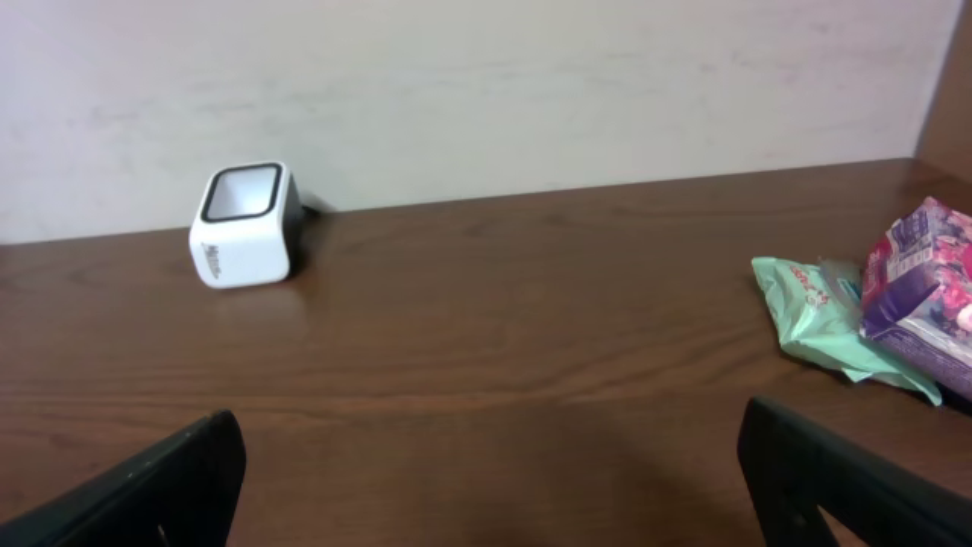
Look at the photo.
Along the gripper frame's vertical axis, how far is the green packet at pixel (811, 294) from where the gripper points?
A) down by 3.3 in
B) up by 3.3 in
A) down by 3.3 in

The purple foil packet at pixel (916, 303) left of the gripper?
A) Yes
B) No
B) No

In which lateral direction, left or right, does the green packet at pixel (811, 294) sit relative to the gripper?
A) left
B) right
B) right

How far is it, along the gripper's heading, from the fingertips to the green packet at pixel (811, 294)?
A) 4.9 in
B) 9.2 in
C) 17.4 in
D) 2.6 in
B) 9.2 in

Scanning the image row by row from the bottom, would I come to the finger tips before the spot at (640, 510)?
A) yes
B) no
B) no

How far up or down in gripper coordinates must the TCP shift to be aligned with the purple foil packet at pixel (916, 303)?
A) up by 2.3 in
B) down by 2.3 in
B) down by 2.3 in

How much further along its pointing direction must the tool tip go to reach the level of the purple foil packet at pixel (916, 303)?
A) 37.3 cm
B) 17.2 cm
B) 17.2 cm

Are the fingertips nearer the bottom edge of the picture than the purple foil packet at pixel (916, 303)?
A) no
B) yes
B) yes

